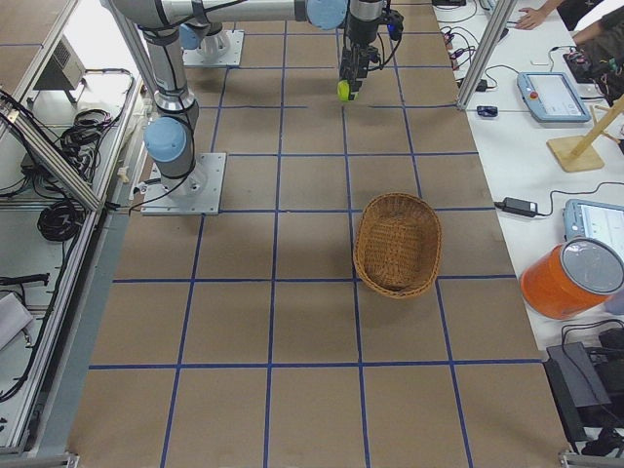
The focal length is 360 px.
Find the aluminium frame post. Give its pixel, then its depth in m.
(498, 24), 1.108 m
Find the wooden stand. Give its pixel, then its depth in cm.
(572, 154), 137.4 cm
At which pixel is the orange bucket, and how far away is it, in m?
(572, 277), 0.923 m
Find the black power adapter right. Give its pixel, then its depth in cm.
(511, 205), 125.6 cm
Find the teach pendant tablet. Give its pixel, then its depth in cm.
(549, 97), 152.5 cm
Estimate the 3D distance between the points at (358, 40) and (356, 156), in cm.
46.4
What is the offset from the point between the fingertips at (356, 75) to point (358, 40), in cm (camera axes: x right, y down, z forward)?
-1.0, -3.4, -12.2
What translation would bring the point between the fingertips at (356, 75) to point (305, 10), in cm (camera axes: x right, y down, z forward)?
-13.6, 0.5, -30.9
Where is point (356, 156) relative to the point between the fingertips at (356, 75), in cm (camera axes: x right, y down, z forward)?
3.7, 16.7, 29.3
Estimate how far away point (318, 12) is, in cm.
68.0
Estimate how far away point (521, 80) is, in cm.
156.4
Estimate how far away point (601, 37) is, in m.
1.82
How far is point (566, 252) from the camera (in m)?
0.96
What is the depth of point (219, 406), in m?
0.90
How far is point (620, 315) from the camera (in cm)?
105.9
